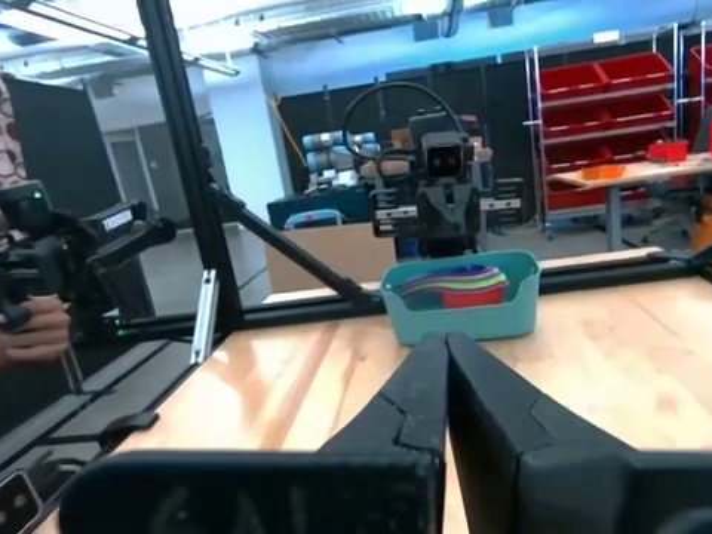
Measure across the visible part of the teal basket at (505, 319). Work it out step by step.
True size ≈ 18.0 cm
Edge pixels: (386, 306), (538, 291)
Size in the image = sqrt((538 - 386)^2 + (306 - 291)^2) = 153 px
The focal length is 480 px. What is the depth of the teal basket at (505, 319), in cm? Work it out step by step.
Distance = focal length * true size / size in the image = 480 * 18.0 / 153 = 56.5 cm
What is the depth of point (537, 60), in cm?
382.2
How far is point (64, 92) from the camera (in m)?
2.596
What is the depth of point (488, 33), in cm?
399.8
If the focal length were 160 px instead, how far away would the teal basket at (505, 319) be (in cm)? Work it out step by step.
Distance = focal length * true size / size in the image = 160 * 18.0 / 153 = 18.8 cm
